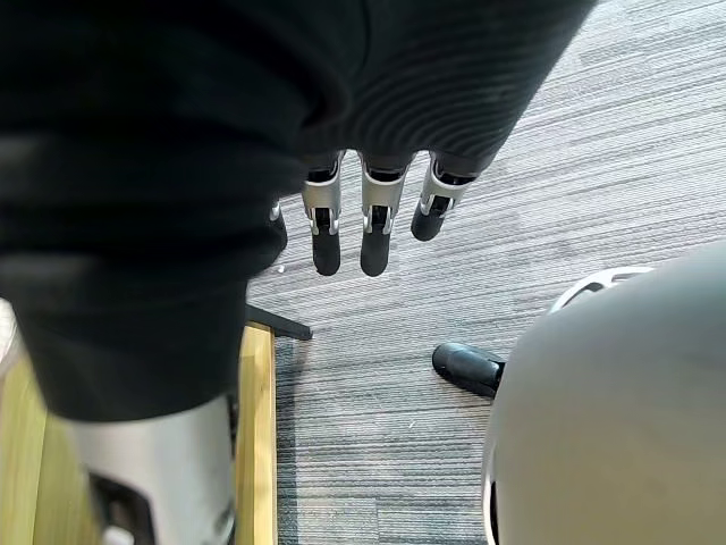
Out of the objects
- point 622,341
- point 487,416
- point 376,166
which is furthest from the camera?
point 487,416

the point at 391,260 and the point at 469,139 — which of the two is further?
the point at 391,260

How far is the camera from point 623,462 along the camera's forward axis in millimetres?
115

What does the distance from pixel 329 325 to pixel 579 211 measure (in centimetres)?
44.4

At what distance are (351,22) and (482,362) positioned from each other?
1.705ft

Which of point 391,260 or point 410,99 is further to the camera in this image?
point 391,260

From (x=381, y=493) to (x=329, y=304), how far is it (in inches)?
12.48

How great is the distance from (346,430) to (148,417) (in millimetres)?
568

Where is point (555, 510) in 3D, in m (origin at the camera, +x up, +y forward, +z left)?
(-0.086, 0.130, -0.077)

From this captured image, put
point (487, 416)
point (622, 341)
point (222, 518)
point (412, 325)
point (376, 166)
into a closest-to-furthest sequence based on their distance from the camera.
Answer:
point (222, 518), point (376, 166), point (622, 341), point (487, 416), point (412, 325)

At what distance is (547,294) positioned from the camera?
51.5 centimetres

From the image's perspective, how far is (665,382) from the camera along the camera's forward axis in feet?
0.37

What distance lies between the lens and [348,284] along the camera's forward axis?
631 millimetres

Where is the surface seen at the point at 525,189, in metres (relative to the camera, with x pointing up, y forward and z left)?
(0.157, 0.563, -0.282)

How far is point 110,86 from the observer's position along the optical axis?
1.33 inches

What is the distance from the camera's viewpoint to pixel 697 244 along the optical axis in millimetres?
465

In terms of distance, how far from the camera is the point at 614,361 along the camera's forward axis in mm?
129

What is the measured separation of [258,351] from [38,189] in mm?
536

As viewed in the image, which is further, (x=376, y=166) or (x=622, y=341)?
(x=622, y=341)

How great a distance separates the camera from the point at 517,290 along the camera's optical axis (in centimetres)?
53.1

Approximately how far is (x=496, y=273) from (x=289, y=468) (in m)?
0.48

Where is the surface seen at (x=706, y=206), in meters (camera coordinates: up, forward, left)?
(0.110, 0.471, -0.493)

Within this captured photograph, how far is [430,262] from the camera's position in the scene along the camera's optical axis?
588 millimetres
